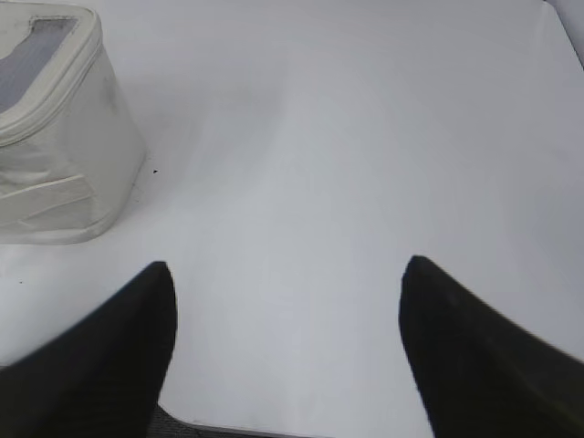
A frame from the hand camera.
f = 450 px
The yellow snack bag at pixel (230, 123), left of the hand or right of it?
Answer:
Can't see any yellow snack bag
Can you see the bag? Return a boolean.
Answer:
True
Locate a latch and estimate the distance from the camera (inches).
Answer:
Not in frame
